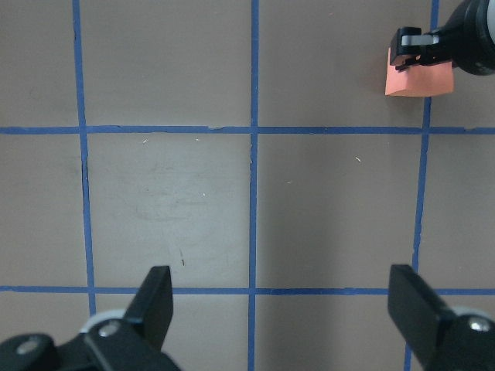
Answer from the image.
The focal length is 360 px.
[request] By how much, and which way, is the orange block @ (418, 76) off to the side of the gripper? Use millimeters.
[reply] The lateral move that lines the hand up with the orange block @ (418, 76) is 180 millimeters right.
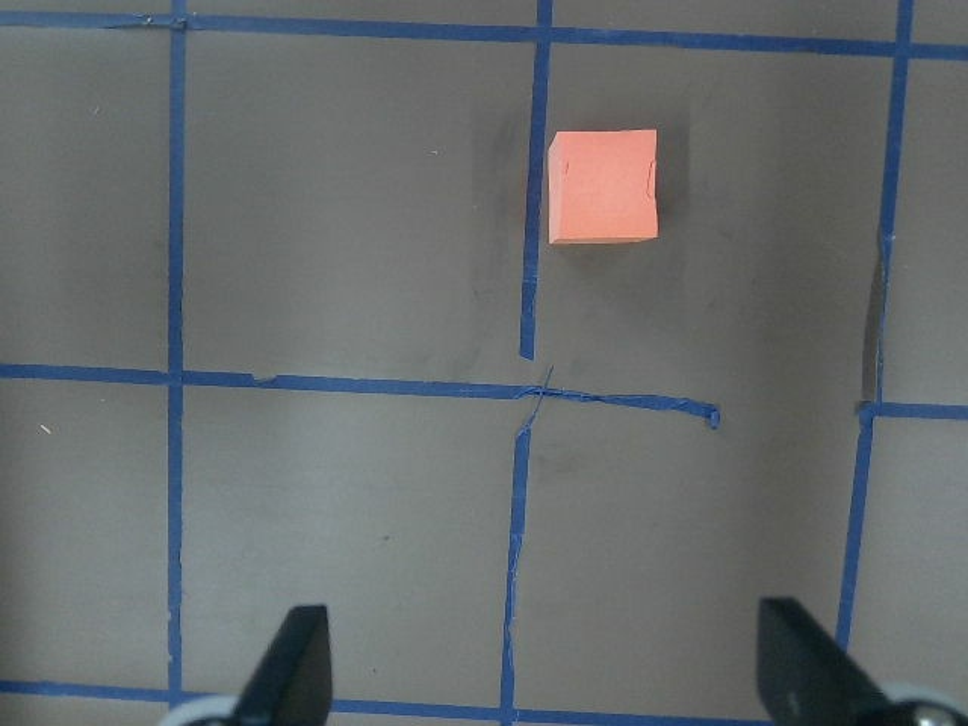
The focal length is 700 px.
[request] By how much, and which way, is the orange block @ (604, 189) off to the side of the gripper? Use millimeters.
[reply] The lateral move that lines the hand up with the orange block @ (604, 189) is 55 millimeters right.
